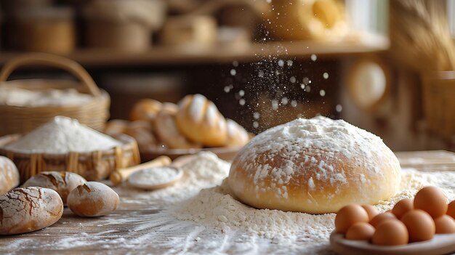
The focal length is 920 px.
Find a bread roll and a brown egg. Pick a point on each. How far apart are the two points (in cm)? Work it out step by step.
Bread roll: at (314, 167), depth: about 139.7 cm
Brown egg: at (349, 217), depth: about 125.4 cm
Gap across the image: about 7.1 cm
Depth gap = 139.7 - 125.4 = 14.3 cm
Straight-line distance = sqrt(gap across the image^2 + depth gap^2) = sqrt(7.1^2 + 14.3^2) = 16.0 cm
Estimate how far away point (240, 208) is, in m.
1.435
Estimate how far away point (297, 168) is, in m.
1.401
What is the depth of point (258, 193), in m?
1.420
